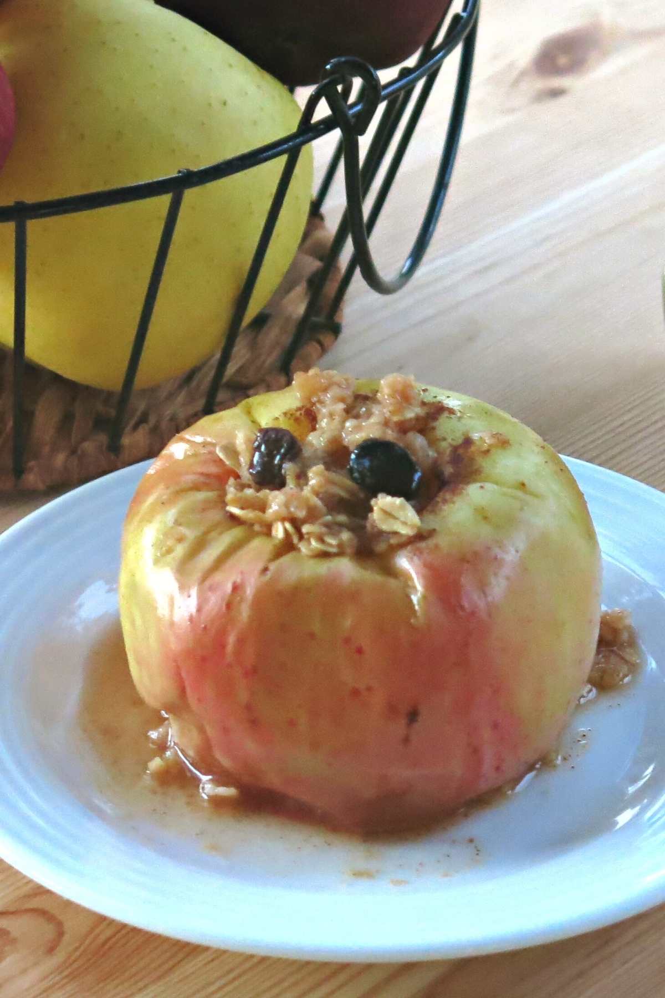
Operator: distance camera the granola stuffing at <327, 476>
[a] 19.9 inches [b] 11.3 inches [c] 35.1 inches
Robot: [b] 11.3 inches
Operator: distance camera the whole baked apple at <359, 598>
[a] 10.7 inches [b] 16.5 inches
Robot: [a] 10.7 inches
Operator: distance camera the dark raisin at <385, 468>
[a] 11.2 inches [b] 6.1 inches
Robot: [a] 11.2 inches
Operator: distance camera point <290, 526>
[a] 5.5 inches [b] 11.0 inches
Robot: [b] 11.0 inches
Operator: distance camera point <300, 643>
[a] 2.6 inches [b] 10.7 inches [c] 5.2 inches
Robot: [b] 10.7 inches
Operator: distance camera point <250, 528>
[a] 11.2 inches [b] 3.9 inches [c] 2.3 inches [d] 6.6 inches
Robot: [a] 11.2 inches
